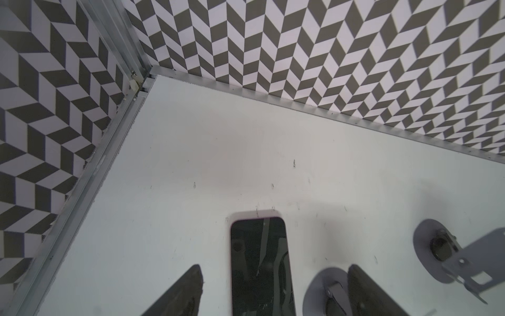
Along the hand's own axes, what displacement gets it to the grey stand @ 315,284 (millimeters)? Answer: 63 millimeters to the right, then 142 millimeters down, then 79 millimeters forward
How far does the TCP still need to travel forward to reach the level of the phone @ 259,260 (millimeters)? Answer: 90 millimeters
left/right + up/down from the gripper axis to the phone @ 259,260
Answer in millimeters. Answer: 9 millimeters to the left, then 112 millimeters down
